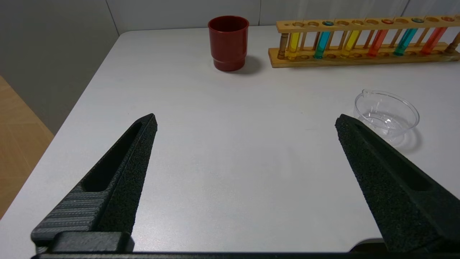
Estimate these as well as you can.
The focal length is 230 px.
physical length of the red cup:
11.5cm
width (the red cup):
7.3cm
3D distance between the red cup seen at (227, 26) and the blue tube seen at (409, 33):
37.2cm
